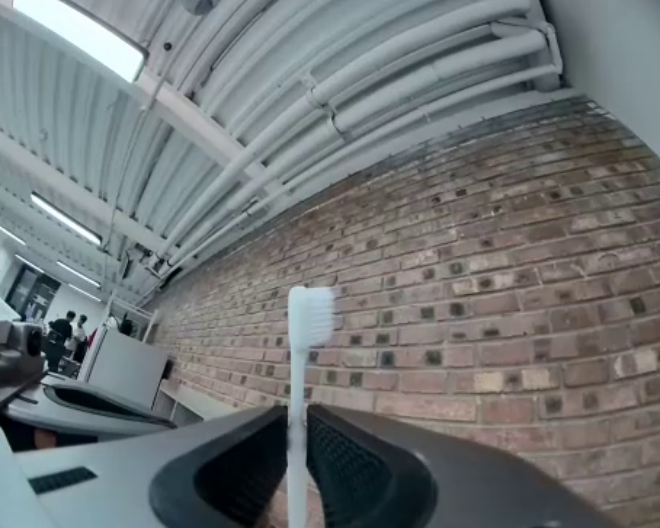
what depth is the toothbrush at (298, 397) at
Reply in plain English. 9.8 centimetres.
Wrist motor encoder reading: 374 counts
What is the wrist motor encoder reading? 374 counts
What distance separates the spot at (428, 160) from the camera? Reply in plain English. Around 89.9 centimetres.
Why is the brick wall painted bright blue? It isn't blue; the bricks are reddish-brown.
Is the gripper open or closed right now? Closed on a thin handle.
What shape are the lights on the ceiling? They are long, narrow rectangles.
